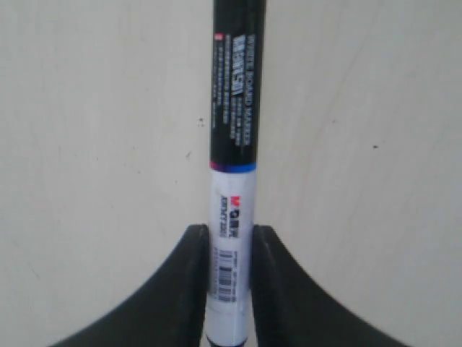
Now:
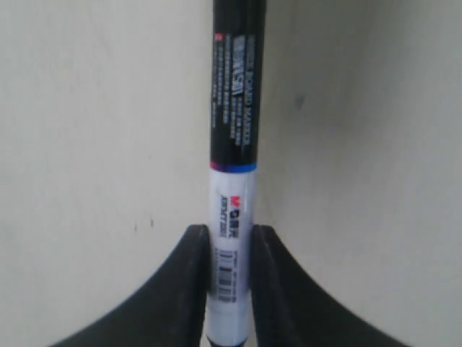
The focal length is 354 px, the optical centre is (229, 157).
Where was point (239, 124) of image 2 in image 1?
moved
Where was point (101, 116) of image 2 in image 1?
out of view
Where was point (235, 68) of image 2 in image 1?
moved
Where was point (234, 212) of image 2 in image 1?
moved
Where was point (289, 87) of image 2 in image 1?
out of view
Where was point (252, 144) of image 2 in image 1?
moved
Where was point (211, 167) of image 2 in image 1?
moved
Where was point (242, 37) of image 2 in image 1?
moved
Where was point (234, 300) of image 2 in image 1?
moved
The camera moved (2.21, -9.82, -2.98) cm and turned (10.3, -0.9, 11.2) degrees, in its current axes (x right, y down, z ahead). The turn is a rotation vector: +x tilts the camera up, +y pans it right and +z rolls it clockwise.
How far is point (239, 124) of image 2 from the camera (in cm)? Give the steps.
Same point in image 1: it moved, so can't triangulate
Depth ≈ 9.6 cm
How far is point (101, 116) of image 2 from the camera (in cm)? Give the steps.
Same point in image 1: out of view, so can't triangulate
Depth ≈ 14.8 cm
